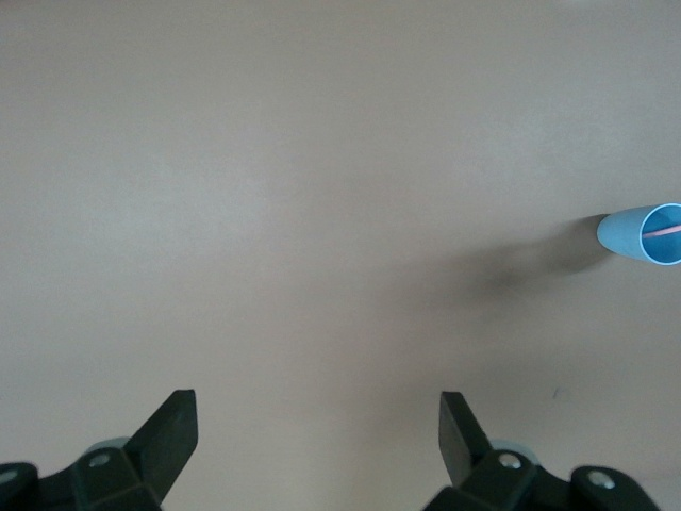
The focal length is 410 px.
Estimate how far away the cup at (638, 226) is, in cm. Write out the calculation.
Physical span ≈ 6.9 cm
Opposite edges: (638, 208), (638, 259)
Span in pixels = 259 - 208 = 51 px
Distance from the camera = focal length * physical span / span in pixels = 410 * 6.9 / 51 = 55.5 cm
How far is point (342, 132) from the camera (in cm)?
59.0
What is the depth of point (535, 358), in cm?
63.3
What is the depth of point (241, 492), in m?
0.64
